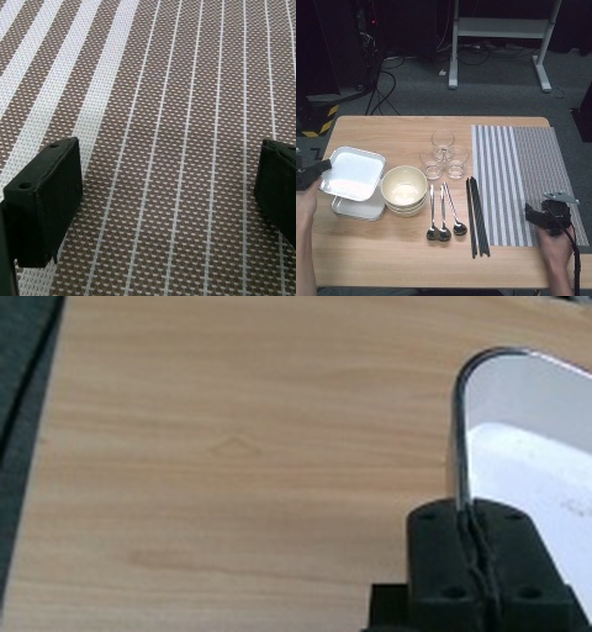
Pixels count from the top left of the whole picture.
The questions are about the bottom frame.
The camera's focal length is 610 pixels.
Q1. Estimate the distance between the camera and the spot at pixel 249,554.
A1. It's roughly 243 millimeters from the lens.

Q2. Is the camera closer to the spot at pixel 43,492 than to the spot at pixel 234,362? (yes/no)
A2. Yes.

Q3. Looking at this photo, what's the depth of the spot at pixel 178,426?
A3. I'd say 280 millimeters.

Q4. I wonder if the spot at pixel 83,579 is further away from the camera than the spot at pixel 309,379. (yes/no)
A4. No.

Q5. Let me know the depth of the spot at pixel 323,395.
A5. Depth: 314 millimeters.

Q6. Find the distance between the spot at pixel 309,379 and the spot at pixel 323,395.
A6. About 13 millimeters, straight-line.

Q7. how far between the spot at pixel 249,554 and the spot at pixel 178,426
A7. roughly 70 millimeters

